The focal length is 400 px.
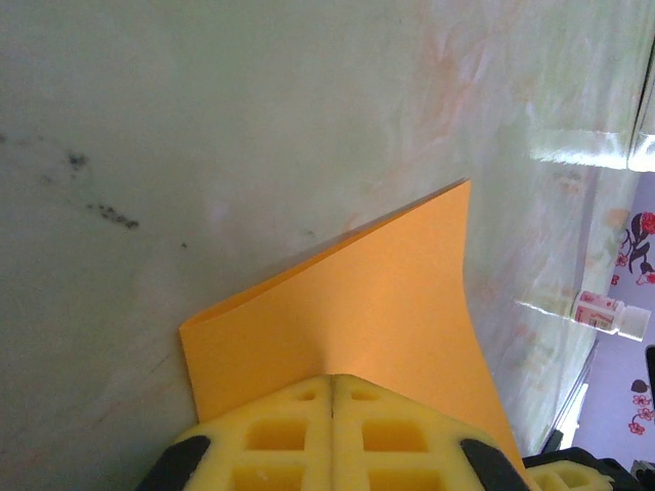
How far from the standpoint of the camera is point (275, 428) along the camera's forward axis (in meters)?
0.071

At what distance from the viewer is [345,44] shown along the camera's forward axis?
0.240 ft

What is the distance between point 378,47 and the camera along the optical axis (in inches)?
3.15

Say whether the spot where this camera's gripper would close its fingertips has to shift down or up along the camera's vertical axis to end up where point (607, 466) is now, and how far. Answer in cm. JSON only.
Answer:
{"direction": "down", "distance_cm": 7.0}

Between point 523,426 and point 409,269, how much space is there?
0.274m

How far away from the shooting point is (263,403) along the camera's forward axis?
7.5cm

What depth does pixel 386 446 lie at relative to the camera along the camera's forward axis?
0.073m

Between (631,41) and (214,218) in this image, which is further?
(631,41)

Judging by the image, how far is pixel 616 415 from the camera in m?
0.629

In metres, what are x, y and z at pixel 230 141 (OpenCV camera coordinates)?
(-0.015, -0.016, 0.061)

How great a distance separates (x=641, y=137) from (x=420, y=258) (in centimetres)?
36.5

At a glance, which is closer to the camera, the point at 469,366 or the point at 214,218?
the point at 214,218

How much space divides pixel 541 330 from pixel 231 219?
269 mm

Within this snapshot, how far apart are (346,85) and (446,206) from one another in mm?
56

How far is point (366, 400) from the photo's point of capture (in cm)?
7.7

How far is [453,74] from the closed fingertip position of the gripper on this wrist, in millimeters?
81

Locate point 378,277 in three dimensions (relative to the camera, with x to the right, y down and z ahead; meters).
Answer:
(0.012, 0.008, 0.099)

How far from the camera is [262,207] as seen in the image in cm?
6.8

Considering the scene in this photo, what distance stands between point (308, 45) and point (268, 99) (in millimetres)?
12

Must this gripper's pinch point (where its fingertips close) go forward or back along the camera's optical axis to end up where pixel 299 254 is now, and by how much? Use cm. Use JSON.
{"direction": "back", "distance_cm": 1.7}

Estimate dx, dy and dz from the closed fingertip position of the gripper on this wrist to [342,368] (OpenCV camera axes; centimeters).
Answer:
(0.2, 0.0, 0.1)

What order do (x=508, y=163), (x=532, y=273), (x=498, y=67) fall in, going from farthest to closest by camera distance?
1. (x=532, y=273)
2. (x=508, y=163)
3. (x=498, y=67)

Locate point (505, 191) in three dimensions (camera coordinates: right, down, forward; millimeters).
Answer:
(68, -20, 154)

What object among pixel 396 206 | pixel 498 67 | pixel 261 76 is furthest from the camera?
pixel 498 67

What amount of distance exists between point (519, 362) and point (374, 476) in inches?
8.67

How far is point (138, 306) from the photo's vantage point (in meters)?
0.056
